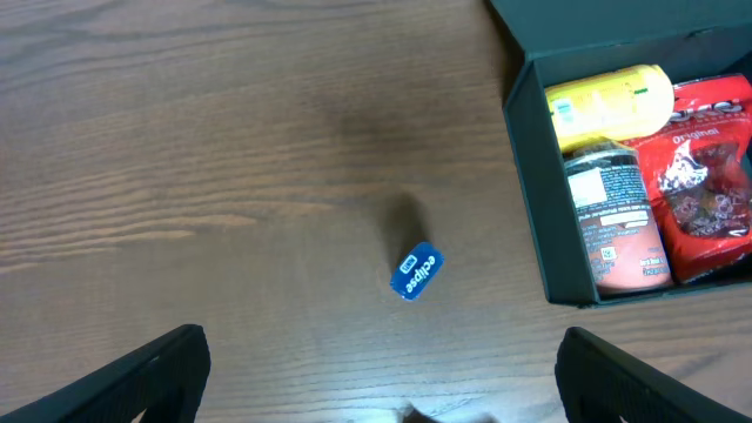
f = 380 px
(1) how far till the fingertips are even with the small blue Eclipse gum pack at (418, 268)
I need it in cm. Reply in plain English.
Solution: About 14.3 cm, forward only.
(2) Does the small blue Eclipse gum pack at (418, 268) lie on the left-hand or right-hand side of the gripper? Reply in plain English.
Solution: Right.
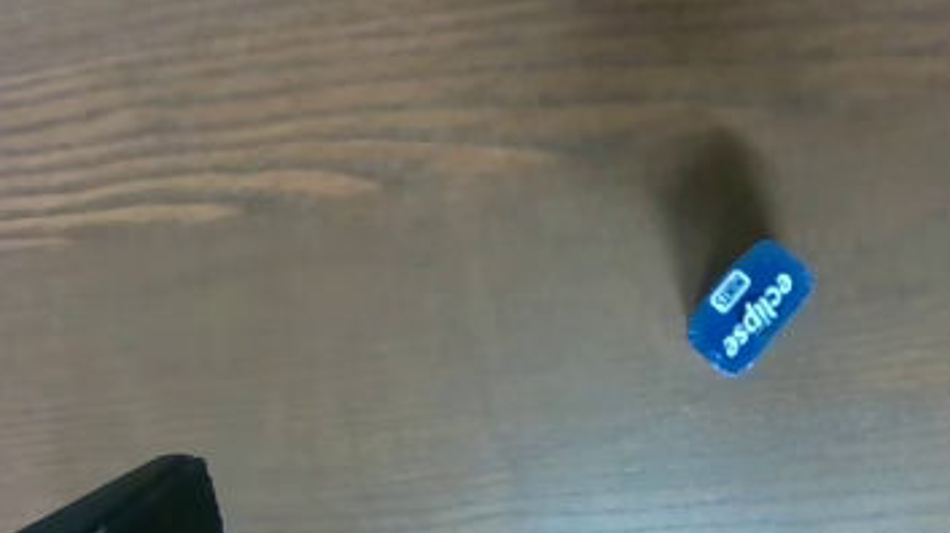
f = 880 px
(3) how far till the fingertips are even with the small blue Eclipse gum pack at (754, 300)
I need it in cm. Reply in plain English.
Solution: About 14.2 cm, forward only.
(4) Does the small blue Eclipse gum pack at (754, 300) lie on the left-hand or right-hand side of the gripper? Reply in plain English.
Solution: Right.
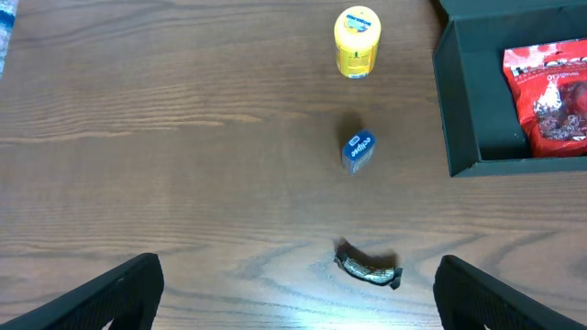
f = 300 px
(5) how far till the fingertips are even with the small blue Eclipse gum pack at (358, 150)
I need it in cm. Reply in plain English.
Solution: About 24.0 cm, forward only.
(6) Does the small blue Eclipse gum pack at (358, 150) lie on the left-hand or right-hand side of the gripper? Reply in plain English.
Solution: Right.
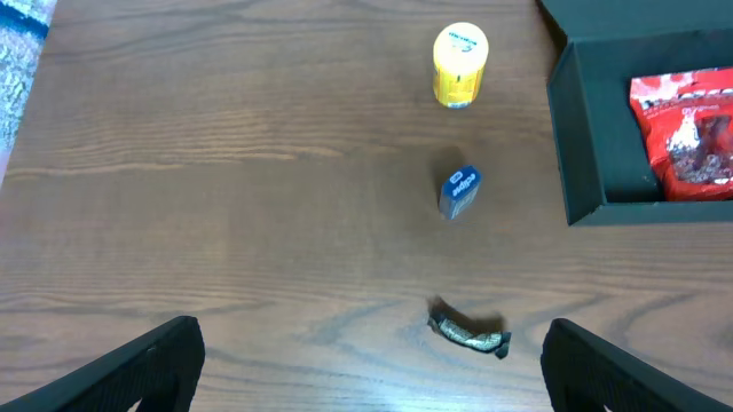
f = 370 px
(7) how far till the fingertips are even with the small blue Eclipse gum pack at (459, 190)
I need it in cm. Reply in plain English.
Solution: About 25.6 cm, forward only.
(8) Does the small blue Eclipse gum pack at (459, 190) lie on the left-hand or right-hand side of the gripper? Reply in plain English.
Solution: Right.
